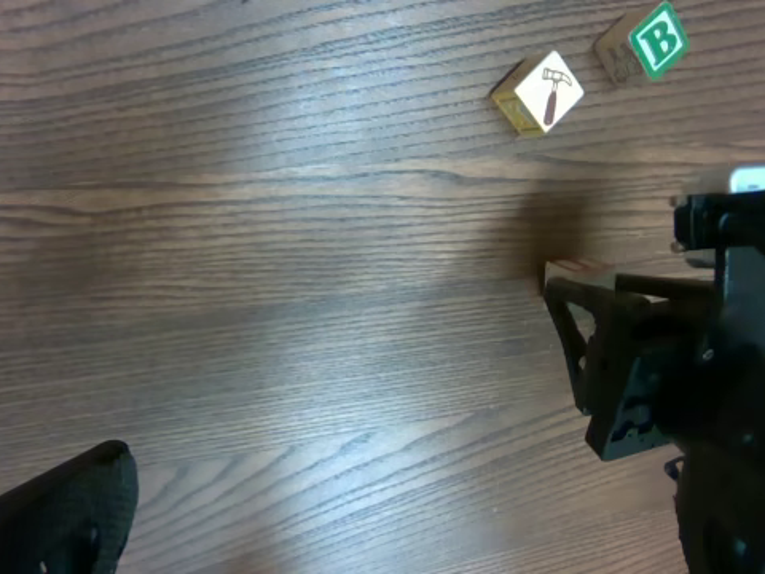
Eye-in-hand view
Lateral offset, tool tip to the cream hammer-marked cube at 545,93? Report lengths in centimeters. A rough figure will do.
Right 8 cm
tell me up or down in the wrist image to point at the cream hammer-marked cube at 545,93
Up
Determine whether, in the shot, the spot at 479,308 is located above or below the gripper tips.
Above
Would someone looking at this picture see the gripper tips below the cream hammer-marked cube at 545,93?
Yes
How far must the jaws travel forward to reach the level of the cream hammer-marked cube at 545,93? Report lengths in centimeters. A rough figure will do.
21 cm
